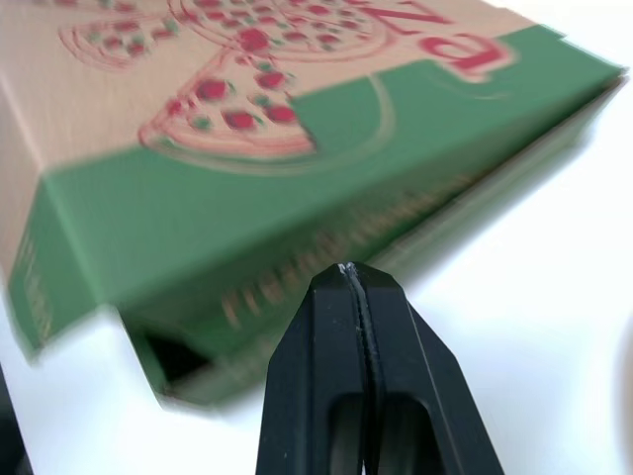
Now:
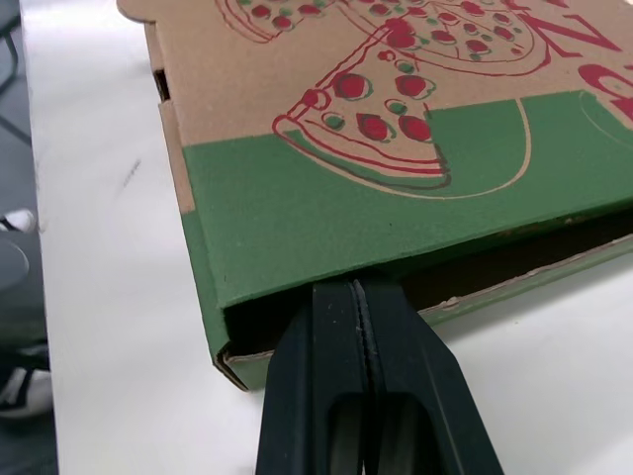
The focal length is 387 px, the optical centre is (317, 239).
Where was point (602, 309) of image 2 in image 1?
[523, 244]
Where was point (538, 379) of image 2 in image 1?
[485, 320]
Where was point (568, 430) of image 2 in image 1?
[519, 354]
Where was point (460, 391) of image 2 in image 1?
on the gripper
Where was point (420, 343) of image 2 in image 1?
on the gripper
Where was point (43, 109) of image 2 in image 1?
out of view
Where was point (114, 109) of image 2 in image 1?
hidden
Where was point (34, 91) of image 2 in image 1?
out of view
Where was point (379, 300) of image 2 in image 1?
on the gripper
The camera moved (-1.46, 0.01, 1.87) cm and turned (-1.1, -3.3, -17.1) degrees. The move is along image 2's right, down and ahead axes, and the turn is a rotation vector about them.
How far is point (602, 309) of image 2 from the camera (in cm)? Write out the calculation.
Match in image 1: (523, 244)
Lens distortion: too large to triangulate
Estimated depth ≈ 15.8 cm
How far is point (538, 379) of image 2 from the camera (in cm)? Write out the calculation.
Match in image 1: (485, 320)
Lens distortion: small
With the camera's turn undone = (485, 320) rotated by (1.1, 3.3, 17.1) degrees = (480, 364)
Parallax in x = 480 - 538 = -58 px
Pixels from centre = 480 - 317 = 163 px
Depth = (focal length × move right - pixels from centre × move ahead) / parallax = (387 × (-1.46) - 163 × 1.87) / (-58) = (-565.02 - 304.81) / (-58) = -869.83 / (-58) = 15.0 cm
